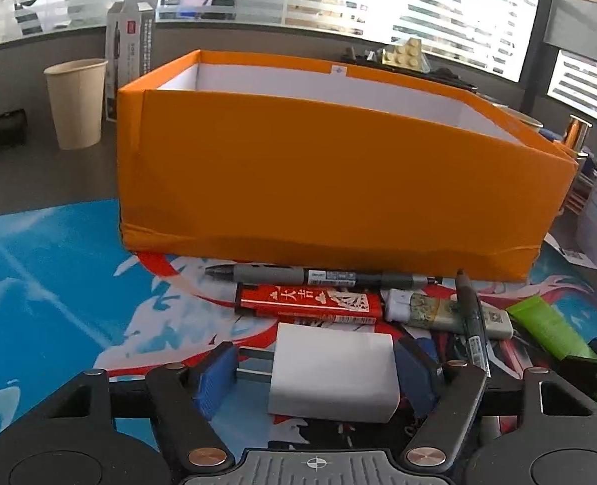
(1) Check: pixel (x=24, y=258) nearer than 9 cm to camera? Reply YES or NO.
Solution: NO
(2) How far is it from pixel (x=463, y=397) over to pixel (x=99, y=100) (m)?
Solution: I'd say 0.422 m.
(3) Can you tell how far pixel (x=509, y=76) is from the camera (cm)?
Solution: 57.7 cm from the camera.
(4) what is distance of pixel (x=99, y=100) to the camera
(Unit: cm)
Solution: It's roughly 34.8 cm from the lens.
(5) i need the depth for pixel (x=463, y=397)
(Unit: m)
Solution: Roughly 0.077 m.
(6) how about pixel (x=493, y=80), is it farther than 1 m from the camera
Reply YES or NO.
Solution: NO
